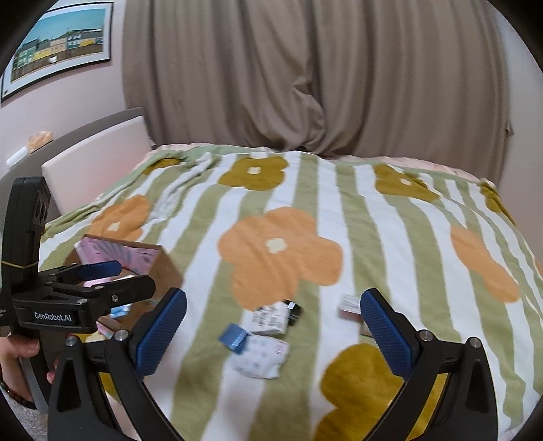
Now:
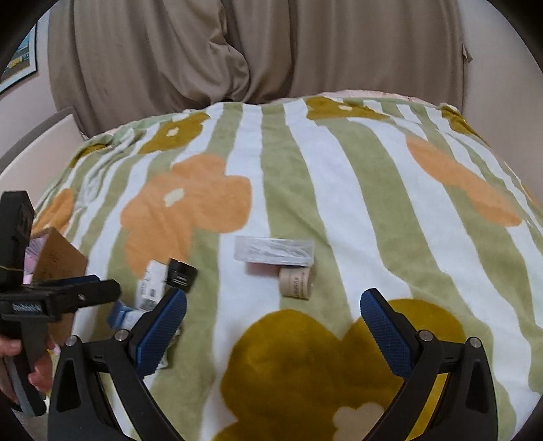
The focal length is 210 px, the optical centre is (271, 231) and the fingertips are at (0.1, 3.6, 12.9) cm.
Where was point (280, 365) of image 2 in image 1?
[359, 376]
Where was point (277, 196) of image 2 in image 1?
[361, 265]
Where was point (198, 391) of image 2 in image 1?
[301, 394]
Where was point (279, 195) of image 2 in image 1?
[363, 265]
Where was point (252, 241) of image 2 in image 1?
[346, 296]
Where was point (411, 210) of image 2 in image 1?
[443, 286]
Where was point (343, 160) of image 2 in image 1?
[407, 244]
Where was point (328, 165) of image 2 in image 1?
[396, 246]
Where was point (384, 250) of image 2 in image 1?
[421, 311]
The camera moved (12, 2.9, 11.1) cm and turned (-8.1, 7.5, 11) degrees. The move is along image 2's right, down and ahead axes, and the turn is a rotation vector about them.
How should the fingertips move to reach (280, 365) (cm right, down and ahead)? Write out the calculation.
Same point in image 1: (359, 376)
Lens distortion: too large to triangulate
Depth ≈ 15.9 cm
Right of the camera ≈ 0.8 cm
Down from the camera ≈ 11.9 cm
From the fingertips = (right, down, depth) - fingertips = (0.8, 11.9, 15.9) - (0.1, 3.6, 12.9) = (0.7, 8.3, 3.0) cm
Is that point where the fingertips would close? no
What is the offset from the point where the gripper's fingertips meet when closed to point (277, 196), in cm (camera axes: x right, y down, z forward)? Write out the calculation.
Same point in image 1: (361, 265)
Lens distortion: too large to triangulate
Depth ≈ 28.8 cm
Right of the camera = (x - centre x) · depth / focal length = (277 - 271) · 28.8 / 210 = 0.8 cm
Down from the camera = (y - centre y) · depth / focal length = (196 - 231) · 28.8 / 210 = -4.8 cm
From the fingertips = (right, down, depth) - fingertips = (0.8, -4.8, 28.8) - (0.1, 3.6, 12.9) = (0.7, -8.4, 15.9) cm
Is that point where the fingertips would close? no
